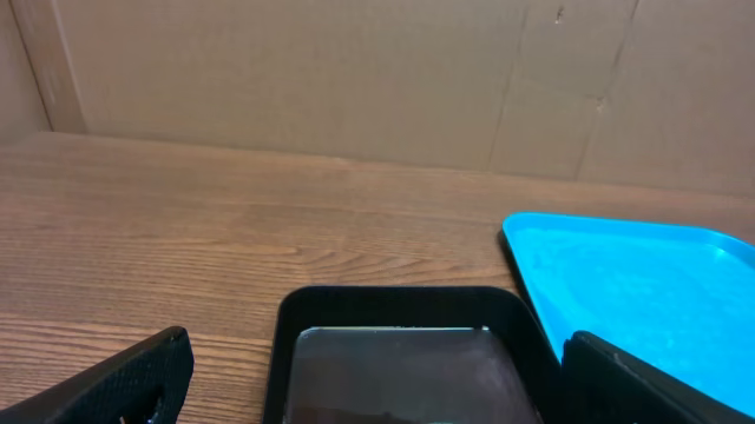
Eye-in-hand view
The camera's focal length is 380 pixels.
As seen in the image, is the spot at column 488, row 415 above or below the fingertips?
below

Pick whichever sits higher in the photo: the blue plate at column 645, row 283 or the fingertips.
the blue plate at column 645, row 283

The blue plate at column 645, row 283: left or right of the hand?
right

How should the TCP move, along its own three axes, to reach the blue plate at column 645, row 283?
0.278 m right, then 0.167 m down, then 0.253 m forward

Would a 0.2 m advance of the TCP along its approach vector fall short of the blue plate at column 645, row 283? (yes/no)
yes

